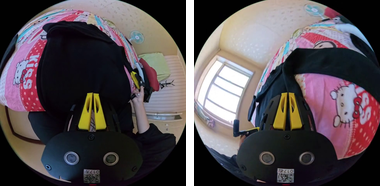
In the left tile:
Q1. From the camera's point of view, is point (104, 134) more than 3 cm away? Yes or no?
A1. Yes

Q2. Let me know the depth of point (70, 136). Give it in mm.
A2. Roughly 44 mm from the viewpoint.

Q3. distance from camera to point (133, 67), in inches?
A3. Around 20.9 in.

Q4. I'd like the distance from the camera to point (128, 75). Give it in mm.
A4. Maybe 388 mm.

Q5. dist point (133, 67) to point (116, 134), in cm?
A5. It's about 77.4 cm.

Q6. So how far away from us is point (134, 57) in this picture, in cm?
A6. Close to 71.9 cm.

